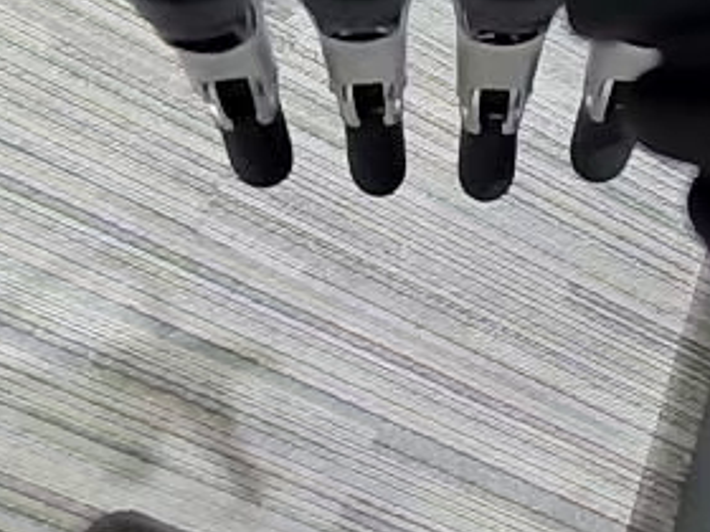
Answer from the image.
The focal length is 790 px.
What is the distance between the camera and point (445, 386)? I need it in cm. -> 63.0 centimeters
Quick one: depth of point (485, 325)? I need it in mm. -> 647 millimeters
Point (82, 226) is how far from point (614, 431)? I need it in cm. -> 45.2 centimeters
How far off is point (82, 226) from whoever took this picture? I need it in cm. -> 61.1 centimeters
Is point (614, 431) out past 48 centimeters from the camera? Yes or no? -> yes
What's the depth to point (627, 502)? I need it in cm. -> 63.5 centimeters
